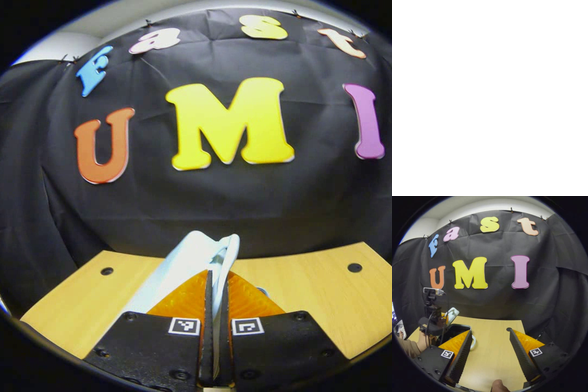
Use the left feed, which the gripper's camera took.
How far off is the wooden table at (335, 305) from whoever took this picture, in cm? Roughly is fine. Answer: The wooden table at (335, 305) appears at a camera distance of 22 cm.
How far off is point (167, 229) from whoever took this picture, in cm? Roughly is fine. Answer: Point (167, 229) appears at a camera distance of 54 cm.
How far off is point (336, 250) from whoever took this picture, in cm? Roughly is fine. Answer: Point (336, 250) appears at a camera distance of 41 cm.
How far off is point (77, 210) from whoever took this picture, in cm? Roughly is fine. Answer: Point (77, 210) appears at a camera distance of 62 cm.
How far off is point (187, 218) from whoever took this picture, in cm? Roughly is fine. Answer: Point (187, 218) appears at a camera distance of 52 cm.
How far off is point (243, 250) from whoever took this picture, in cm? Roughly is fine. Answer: Point (243, 250) appears at a camera distance of 51 cm.
